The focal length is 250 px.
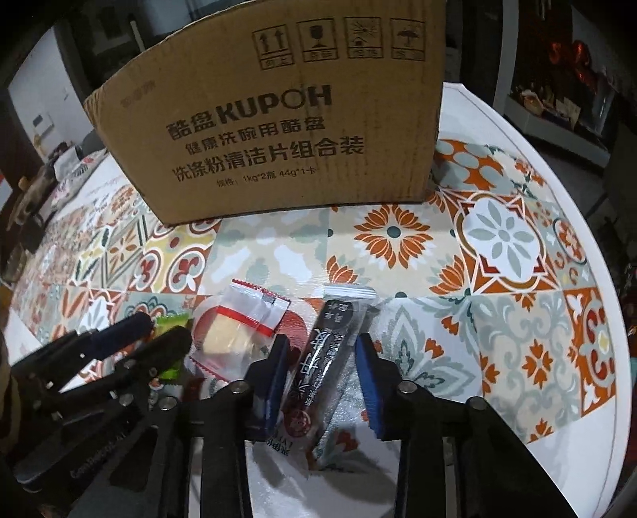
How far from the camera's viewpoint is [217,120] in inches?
4.46

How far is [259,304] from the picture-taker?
14.6cm

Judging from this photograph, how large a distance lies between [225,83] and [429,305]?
169 mm

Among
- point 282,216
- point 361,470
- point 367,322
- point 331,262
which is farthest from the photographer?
point 282,216

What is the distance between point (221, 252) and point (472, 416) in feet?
0.600

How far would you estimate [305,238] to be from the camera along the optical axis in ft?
0.559

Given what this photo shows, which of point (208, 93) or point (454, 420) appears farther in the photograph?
point (208, 93)

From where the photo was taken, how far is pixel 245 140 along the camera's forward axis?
127mm

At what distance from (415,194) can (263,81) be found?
0.417 feet

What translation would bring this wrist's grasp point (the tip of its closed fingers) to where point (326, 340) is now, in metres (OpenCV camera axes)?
(0.001, -0.004, -0.012)

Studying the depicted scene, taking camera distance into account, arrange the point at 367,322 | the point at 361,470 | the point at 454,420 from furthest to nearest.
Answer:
the point at 367,322 > the point at 361,470 > the point at 454,420

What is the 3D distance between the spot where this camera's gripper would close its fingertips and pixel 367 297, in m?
0.035

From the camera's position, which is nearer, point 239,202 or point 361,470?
point 361,470

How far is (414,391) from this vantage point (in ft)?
0.242

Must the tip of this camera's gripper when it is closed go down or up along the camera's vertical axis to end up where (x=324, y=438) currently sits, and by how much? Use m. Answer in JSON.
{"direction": "down", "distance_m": 0.047}

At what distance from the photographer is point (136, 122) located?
0.333ft

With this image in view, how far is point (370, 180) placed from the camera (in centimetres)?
15.6

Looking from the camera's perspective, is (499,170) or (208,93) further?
(499,170)

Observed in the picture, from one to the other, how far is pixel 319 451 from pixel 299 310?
81 millimetres

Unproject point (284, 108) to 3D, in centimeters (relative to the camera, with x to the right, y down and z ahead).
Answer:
(-2.0, -9.0, 11.0)

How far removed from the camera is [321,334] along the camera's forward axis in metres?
0.120

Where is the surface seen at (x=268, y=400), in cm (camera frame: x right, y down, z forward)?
(-1.8, 4.3, 7.5)

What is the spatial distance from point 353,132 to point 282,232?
0.087 metres

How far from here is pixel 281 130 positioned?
4.85 inches

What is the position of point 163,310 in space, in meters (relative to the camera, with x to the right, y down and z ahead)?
(-0.121, 0.027, 0.157)

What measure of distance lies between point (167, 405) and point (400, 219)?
0.570 feet

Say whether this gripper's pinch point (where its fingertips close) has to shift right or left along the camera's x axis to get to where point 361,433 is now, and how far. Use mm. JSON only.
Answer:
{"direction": "right", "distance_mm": 19}
